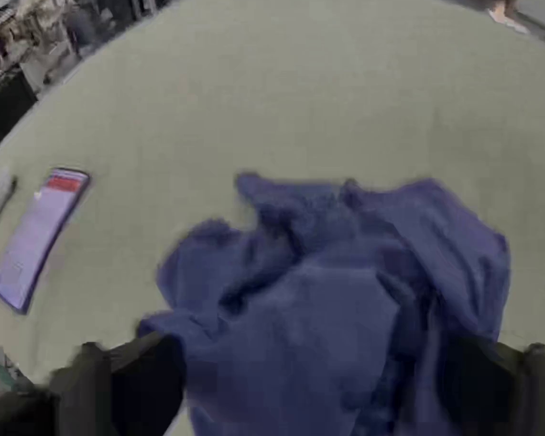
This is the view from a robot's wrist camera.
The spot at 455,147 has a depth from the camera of 0.234m.
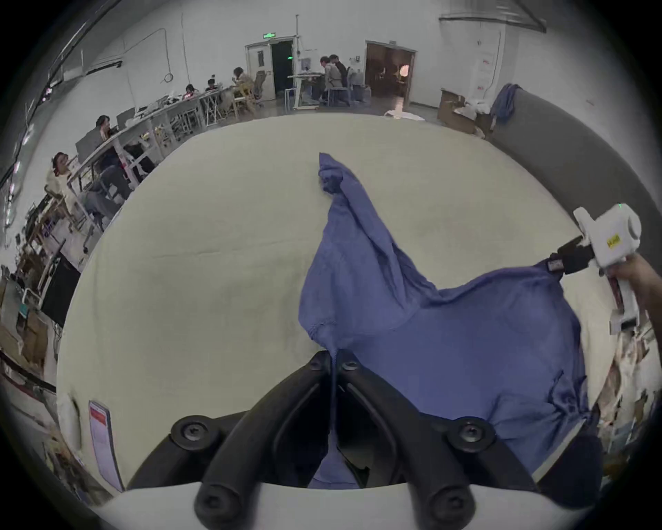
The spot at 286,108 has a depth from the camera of 3.310m.
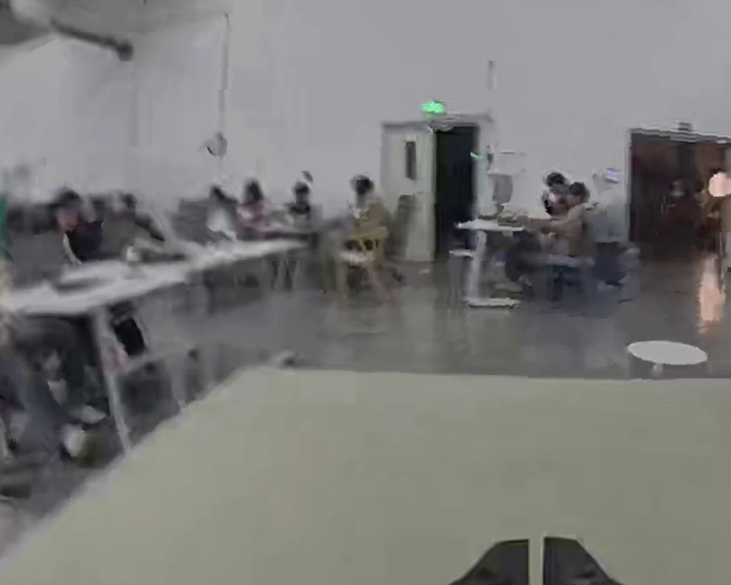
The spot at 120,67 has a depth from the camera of 8.178m.
